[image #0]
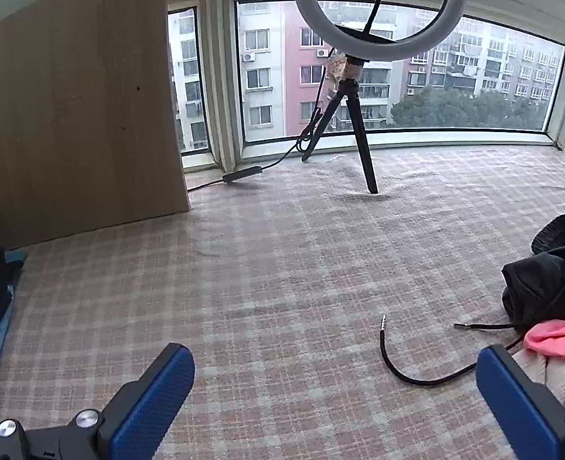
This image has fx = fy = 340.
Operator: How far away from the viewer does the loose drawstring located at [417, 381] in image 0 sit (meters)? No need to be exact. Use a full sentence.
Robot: The depth of the loose drawstring located at [417, 381] in image 0 is 0.27m.
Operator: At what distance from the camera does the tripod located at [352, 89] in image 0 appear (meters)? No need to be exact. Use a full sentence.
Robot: The depth of the tripod located at [352, 89] in image 0 is 0.49m.
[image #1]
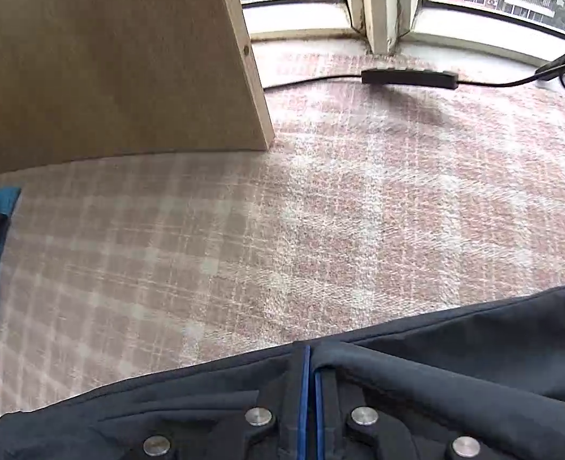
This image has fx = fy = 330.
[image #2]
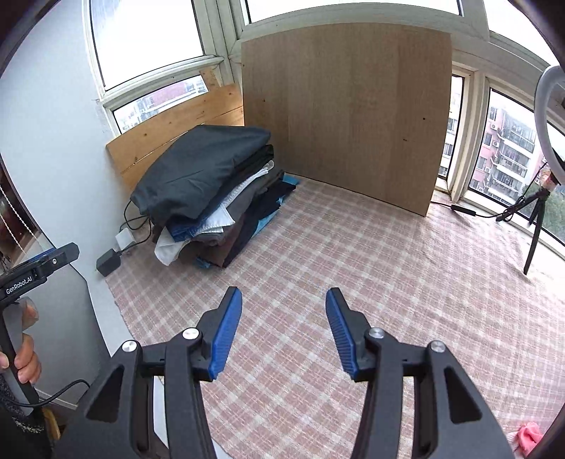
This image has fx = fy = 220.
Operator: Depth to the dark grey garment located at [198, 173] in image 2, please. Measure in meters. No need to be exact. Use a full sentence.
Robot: Relative to the camera, the dark grey garment located at [198, 173] in image 2 sits at a depth of 0.37m.
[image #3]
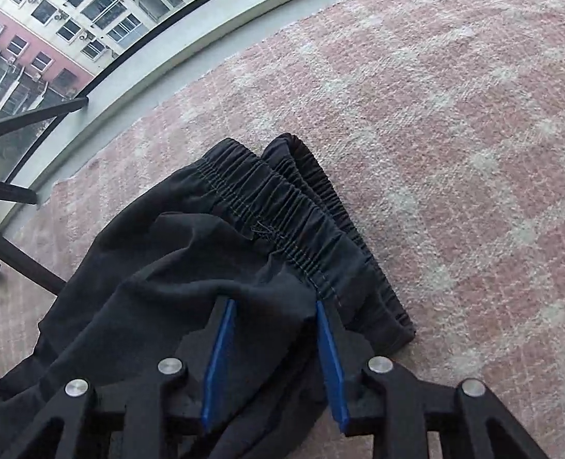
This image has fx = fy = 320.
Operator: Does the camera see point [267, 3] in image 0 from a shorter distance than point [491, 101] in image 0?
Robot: yes
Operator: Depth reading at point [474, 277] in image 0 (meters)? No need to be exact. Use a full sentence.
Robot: The distance from the camera to point [474, 277] in image 0 is 0.37m.
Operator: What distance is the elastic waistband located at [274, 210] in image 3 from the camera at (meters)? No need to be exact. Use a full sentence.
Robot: The elastic waistband located at [274, 210] in image 3 sits 0.14m from the camera.
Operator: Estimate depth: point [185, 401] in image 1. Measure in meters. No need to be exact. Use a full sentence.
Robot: From the look of it, point [185, 401] in image 1 is 0.14m from the camera.
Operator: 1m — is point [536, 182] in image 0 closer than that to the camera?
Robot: yes
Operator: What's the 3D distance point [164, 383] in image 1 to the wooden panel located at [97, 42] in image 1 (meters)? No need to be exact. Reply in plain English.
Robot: Straight-line distance, point [164, 383] in image 1 to the wooden panel located at [97, 42] in image 1: 0.21m.
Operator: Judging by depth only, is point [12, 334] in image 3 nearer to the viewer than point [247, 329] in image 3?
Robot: no
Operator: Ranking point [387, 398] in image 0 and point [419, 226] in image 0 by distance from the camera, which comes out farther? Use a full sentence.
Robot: In terms of distance to the camera, between point [387, 398] in image 0 and point [419, 226] in image 0 the larger belongs to point [419, 226] in image 0.
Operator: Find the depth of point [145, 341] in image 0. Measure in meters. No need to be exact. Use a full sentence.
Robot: Point [145, 341] in image 0 is at a depth of 0.33m.
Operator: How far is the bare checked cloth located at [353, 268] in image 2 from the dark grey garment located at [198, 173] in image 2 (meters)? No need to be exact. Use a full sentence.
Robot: The direct distance between the bare checked cloth located at [353, 268] in image 2 and the dark grey garment located at [198, 173] in image 2 works out to 0.33m.
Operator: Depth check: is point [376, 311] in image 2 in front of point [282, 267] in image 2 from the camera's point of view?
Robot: yes
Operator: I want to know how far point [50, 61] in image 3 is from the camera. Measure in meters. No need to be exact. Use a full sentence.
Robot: Looking through the camera, point [50, 61] in image 3 is about 0.21m away.
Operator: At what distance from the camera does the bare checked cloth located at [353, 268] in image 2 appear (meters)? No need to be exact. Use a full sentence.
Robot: The depth of the bare checked cloth located at [353, 268] in image 2 is 0.36m.
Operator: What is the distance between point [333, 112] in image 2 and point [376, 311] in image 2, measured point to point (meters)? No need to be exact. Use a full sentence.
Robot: The direct distance between point [333, 112] in image 2 and point [376, 311] in image 2 works out to 0.39m.
